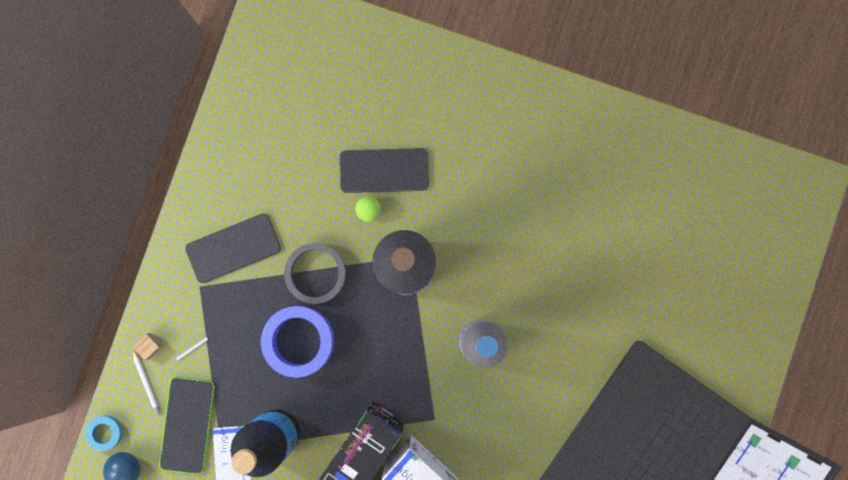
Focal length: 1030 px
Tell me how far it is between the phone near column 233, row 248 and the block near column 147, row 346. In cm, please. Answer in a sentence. Measured in 3D, the distance from the phone near column 233, row 248 to the block near column 147, row 346 is 20 centimetres.
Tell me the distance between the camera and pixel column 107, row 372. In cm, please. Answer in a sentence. The camera's distance to pixel column 107, row 372 comes out to 164 centimetres.
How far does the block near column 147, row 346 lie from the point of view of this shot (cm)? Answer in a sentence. Along the camera's viewing axis, the block near column 147, row 346 is 161 centimetres out.
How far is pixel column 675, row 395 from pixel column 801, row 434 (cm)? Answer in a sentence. The direct distance between pixel column 675, row 395 and pixel column 801, row 434 works out to 95 centimetres.
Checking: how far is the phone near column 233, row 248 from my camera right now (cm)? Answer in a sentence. The camera's distance to the phone near column 233, row 248 comes out to 164 centimetres.
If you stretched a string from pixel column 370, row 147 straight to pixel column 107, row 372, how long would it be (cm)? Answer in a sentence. Between pixel column 370, row 147 and pixel column 107, row 372, the distance is 55 centimetres.
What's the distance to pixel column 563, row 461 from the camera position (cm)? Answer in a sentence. The distance between the lens and pixel column 563, row 461 is 162 centimetres.
